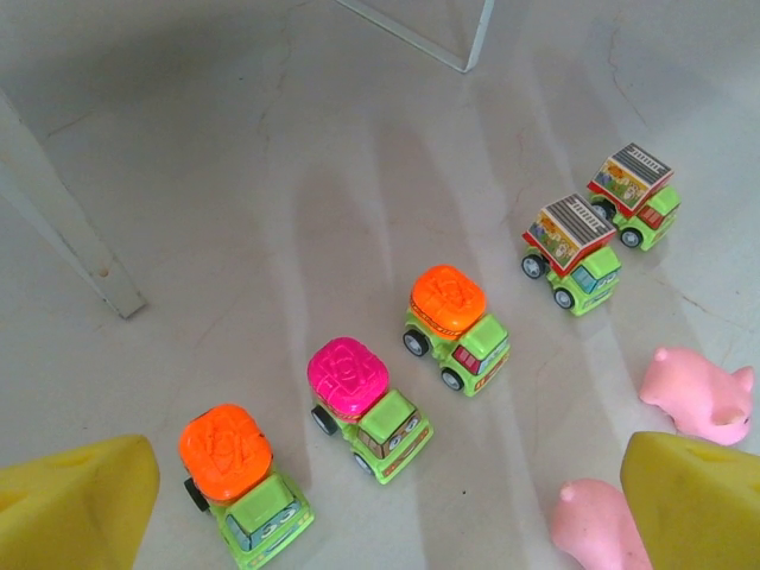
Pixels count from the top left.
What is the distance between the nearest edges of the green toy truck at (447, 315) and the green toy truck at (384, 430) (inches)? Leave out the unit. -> 0.9
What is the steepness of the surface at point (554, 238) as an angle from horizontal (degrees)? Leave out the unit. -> 88
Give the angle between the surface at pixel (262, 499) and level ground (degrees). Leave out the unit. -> 20
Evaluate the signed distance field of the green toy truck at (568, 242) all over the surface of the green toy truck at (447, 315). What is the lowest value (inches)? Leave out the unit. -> 1.9
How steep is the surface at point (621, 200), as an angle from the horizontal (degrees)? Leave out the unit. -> 88
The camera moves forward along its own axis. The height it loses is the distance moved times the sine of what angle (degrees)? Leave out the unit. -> 56
